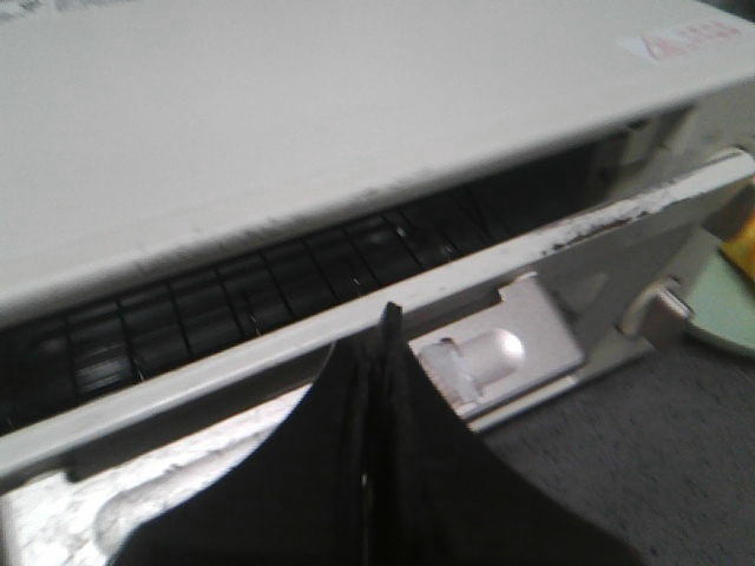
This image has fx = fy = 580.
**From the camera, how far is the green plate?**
It's about 34.7 cm away.

